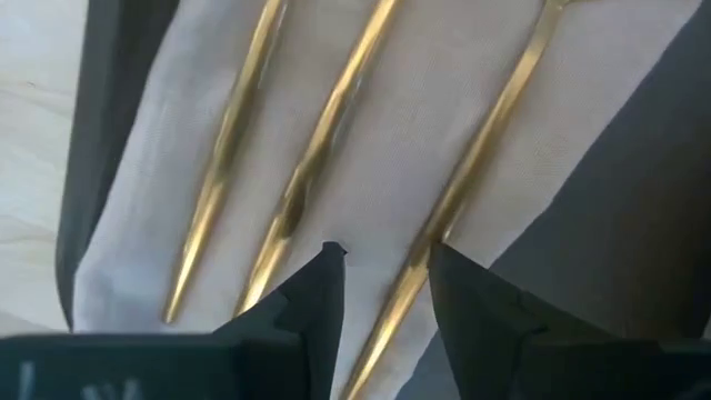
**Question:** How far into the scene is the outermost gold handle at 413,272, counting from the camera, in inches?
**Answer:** 4.5 in

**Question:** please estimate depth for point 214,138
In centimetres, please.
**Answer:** 10.8 cm

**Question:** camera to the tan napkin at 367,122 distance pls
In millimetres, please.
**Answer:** 102 mm

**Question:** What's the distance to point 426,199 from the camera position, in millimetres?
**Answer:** 107 mm

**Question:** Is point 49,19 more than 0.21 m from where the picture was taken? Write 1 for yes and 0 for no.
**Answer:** 0

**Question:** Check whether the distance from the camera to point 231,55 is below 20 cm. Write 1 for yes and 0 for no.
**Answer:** 1

